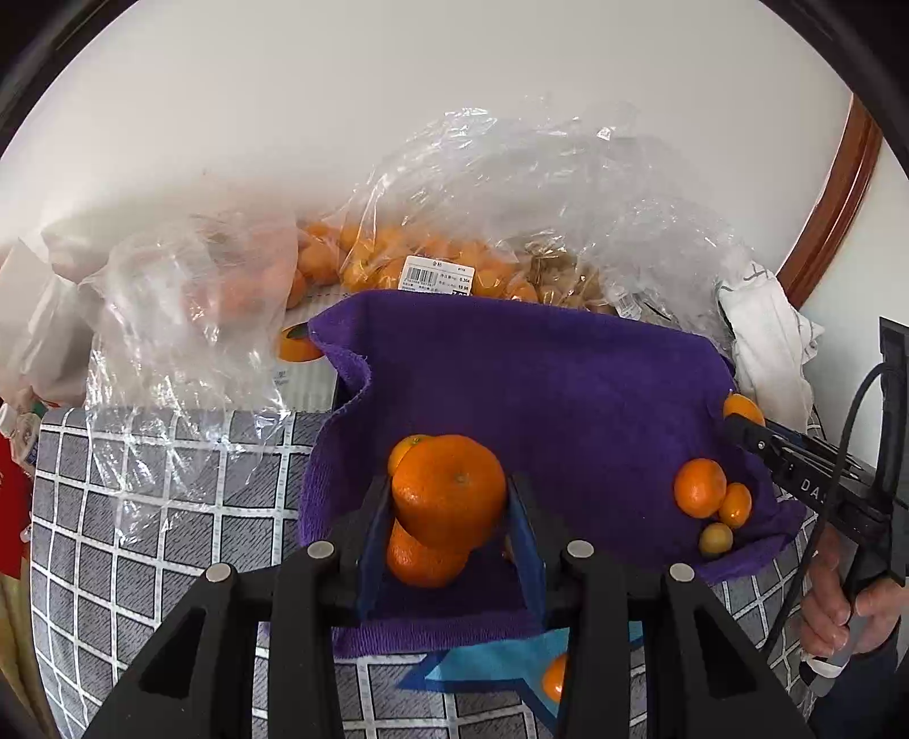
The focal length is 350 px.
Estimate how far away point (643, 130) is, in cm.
24.5
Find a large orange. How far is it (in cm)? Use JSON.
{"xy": [449, 481], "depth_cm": 10.4}
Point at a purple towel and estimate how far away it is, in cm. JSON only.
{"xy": [597, 406], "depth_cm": 24.4}
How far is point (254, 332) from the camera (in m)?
0.192
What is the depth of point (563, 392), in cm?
24.6
